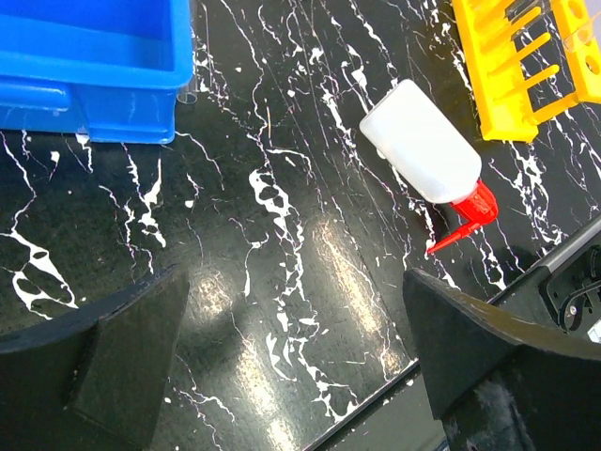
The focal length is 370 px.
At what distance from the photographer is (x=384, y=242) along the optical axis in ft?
1.07

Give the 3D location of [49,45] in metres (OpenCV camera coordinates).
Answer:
(-0.175, -0.127, 0.250)

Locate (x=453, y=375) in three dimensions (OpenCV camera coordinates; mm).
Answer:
(43, 42, 103)

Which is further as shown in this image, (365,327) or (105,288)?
(365,327)

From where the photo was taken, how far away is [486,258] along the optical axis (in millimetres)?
371

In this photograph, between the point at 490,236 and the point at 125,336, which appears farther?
the point at 490,236

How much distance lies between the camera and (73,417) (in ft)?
0.24

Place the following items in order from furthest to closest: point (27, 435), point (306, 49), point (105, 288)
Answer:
point (306, 49) → point (105, 288) → point (27, 435)

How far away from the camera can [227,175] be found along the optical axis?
284mm

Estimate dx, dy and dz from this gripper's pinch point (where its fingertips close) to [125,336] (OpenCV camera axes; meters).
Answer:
(-0.044, 0.009, -0.055)

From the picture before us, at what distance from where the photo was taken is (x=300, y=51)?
337mm

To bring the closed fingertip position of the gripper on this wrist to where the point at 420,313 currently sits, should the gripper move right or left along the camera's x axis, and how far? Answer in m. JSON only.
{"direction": "right", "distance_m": 0.044}

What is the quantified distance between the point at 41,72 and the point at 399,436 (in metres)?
0.33

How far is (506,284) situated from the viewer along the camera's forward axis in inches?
14.73

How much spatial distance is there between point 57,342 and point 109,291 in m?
0.18

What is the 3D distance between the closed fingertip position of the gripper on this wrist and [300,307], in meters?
0.14

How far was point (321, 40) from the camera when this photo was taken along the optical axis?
350 mm

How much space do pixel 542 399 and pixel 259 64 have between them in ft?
1.04

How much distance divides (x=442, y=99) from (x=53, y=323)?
1.351ft

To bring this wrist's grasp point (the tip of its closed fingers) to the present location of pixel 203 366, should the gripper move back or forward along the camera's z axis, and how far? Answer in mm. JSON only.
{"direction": "forward", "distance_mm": 98}

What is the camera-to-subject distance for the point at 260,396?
257mm

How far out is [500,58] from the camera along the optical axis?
42.4 centimetres

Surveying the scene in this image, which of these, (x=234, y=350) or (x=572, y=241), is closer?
(x=234, y=350)

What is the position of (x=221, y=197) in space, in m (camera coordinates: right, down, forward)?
(-0.061, -0.024, 0.278)

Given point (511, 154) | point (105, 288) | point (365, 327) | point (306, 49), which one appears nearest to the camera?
point (105, 288)

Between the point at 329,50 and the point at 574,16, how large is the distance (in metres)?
0.25

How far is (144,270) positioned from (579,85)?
0.42 m
